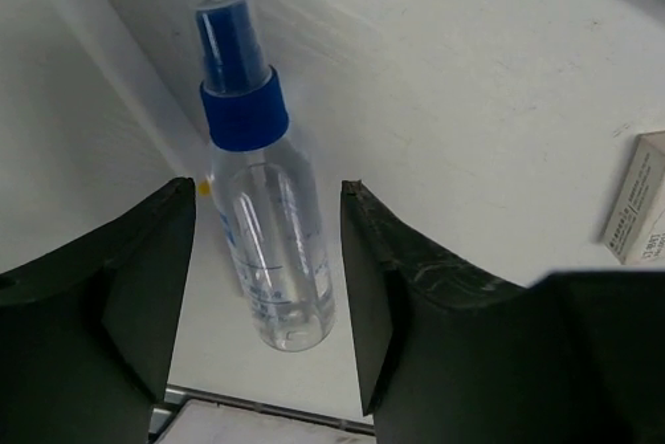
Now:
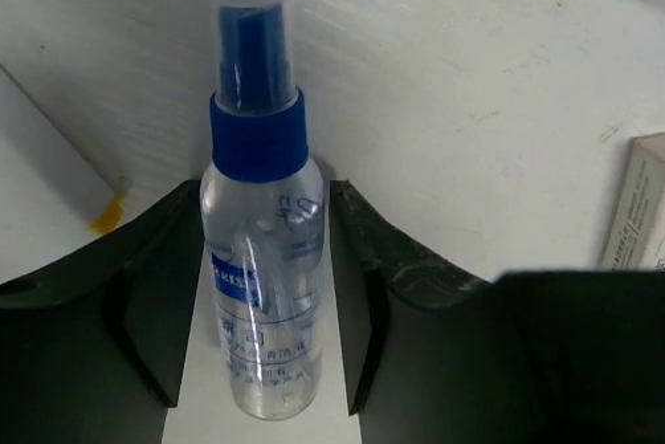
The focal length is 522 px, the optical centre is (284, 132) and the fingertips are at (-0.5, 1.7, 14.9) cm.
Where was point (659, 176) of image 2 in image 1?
[659, 167]
